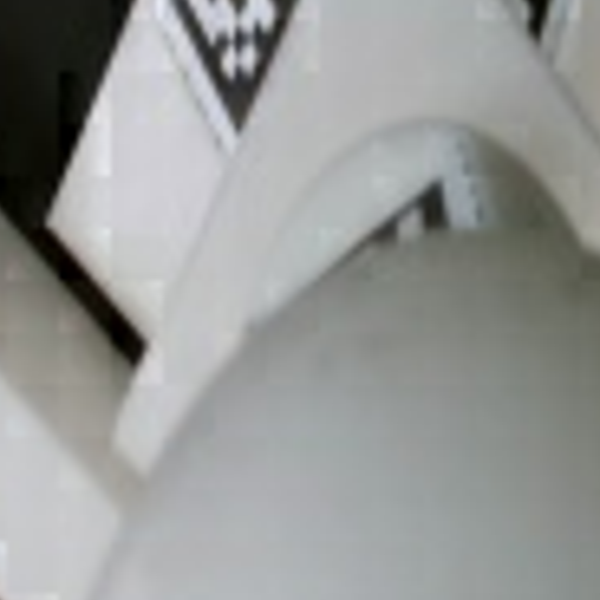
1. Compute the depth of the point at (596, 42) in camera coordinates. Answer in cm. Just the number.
17.0
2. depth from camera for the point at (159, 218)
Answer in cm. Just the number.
17.9
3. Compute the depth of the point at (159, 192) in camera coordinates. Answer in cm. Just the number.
17.9
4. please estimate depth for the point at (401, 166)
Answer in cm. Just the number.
9.9
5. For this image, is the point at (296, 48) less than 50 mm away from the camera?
No.
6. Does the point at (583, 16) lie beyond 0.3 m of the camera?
No.
